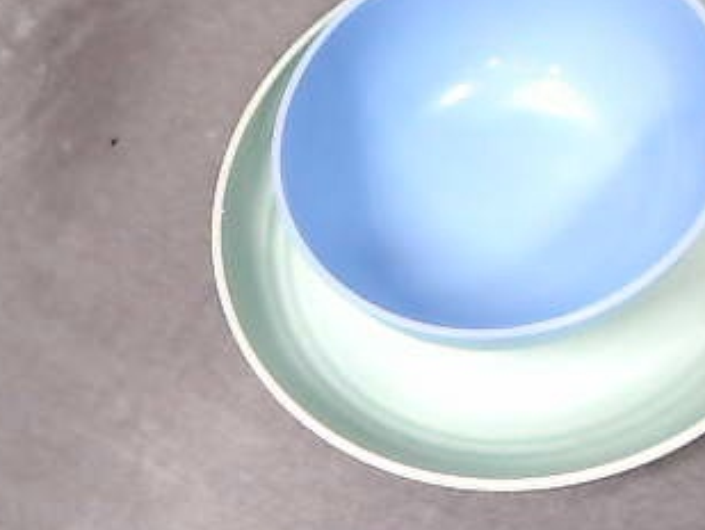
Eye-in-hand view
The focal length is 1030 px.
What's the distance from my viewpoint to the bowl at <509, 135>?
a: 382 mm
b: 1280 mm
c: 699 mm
a

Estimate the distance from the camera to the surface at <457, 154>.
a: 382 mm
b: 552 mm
a

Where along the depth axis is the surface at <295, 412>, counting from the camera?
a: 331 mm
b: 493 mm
a

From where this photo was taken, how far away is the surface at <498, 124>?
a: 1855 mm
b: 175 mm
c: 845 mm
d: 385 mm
d

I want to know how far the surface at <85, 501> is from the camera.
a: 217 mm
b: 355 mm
b

